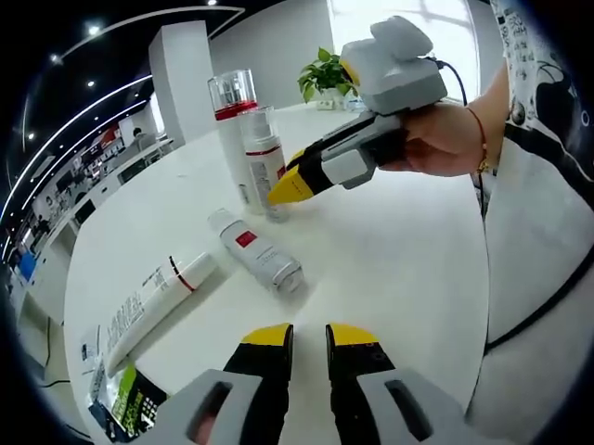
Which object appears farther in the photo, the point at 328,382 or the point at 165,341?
the point at 165,341

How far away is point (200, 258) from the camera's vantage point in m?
0.153

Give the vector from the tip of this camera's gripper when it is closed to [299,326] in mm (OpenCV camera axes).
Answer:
(-2, 15, 3)

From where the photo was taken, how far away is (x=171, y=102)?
1607 mm

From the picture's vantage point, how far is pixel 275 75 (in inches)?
80.02

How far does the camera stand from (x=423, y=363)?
0.298ft

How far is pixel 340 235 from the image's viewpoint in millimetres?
189

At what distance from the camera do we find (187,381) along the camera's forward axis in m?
0.095

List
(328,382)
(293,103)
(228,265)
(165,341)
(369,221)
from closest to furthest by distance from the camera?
(328,382) → (165,341) → (228,265) → (369,221) → (293,103)

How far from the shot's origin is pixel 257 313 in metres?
0.138

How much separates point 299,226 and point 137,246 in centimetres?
25.7

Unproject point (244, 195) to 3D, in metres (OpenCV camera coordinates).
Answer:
(-0.070, -0.045, 0.214)

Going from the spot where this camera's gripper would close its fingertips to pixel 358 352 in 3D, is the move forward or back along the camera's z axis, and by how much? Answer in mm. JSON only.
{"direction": "back", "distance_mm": 54}

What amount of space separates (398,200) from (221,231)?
0.203 metres

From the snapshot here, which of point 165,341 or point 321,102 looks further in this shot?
point 321,102

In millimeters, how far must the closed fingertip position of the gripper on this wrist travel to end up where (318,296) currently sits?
24

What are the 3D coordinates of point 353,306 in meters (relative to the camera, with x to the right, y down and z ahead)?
(0.035, 0.052, 0.134)

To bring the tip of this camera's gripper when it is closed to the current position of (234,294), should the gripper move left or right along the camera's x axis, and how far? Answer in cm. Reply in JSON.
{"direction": "left", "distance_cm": 5.8}

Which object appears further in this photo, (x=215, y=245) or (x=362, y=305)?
(x=215, y=245)

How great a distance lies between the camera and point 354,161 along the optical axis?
0.411 ft

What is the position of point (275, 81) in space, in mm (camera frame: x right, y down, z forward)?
(-426, -2139, 2092)

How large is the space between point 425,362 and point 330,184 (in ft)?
0.495

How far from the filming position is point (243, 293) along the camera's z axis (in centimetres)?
15.3

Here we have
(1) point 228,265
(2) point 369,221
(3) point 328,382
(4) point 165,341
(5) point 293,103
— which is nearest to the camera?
(3) point 328,382

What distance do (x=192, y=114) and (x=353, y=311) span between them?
281.4cm

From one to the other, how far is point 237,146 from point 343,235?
5.47 inches

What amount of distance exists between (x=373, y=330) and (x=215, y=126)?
9.688 feet
